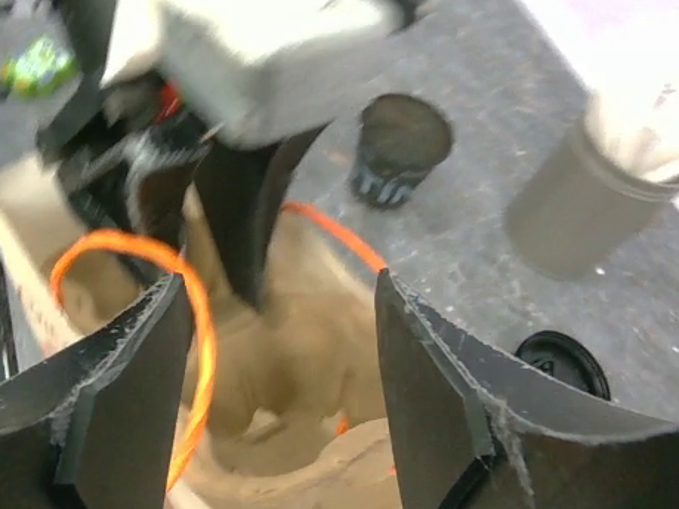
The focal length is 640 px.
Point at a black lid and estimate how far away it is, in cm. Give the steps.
Position in the image: (551, 351)
Opposite edges: (525, 339), (607, 380)
Size in pixels = √((607 - 525)² + (380 - 339)²) = 92 px
Actual size ≈ 8.0 cm
Depth = focal length × actual size / size in pixels = 640 × 8.0 / 92 = 55.7 cm
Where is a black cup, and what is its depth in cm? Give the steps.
Position in the image: (407, 129)
Opposite edges: (352, 191), (430, 105)
Size in pixels = √((430 - 352)² + (191 - 105)²) = 116 px
Actual size ≈ 11.0 cm
Depth = focal length × actual size / size in pixels = 640 × 11.0 / 116 = 60.7 cm
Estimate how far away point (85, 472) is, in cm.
7.4
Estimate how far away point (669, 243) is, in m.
0.69
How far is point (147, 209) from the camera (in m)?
0.20
